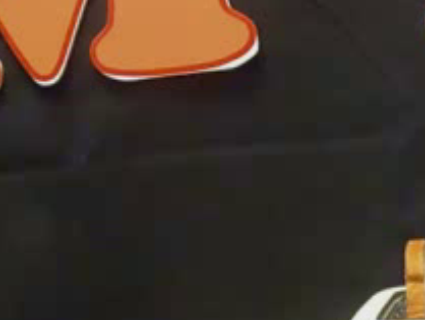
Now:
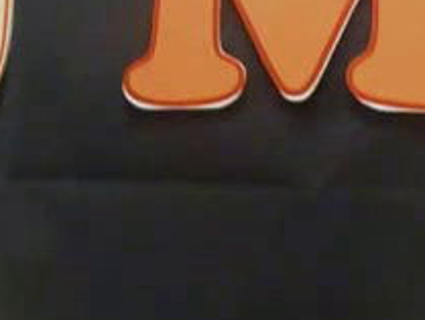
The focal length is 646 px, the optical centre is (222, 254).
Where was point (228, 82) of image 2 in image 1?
out of view
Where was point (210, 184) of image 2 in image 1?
out of view
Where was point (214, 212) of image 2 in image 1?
out of view
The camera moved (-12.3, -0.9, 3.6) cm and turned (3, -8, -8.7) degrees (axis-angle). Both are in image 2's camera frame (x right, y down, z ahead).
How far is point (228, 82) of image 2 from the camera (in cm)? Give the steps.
In image 1: out of view, so can't triangulate
Estimated depth ≈ 58.1 cm
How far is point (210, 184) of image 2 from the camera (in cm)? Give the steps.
In image 1: out of view, so can't triangulate
Estimated depth ≈ 60.2 cm
